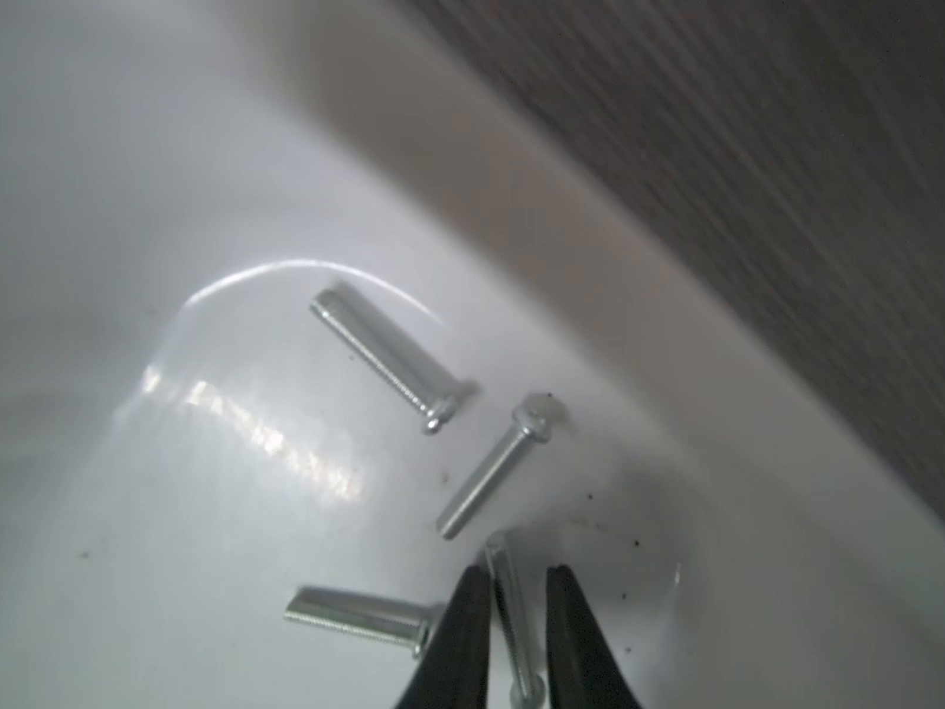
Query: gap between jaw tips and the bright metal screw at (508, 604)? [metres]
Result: The straight-line distance between the gripper tips and the bright metal screw at (508, 604) is 0.007 metres.
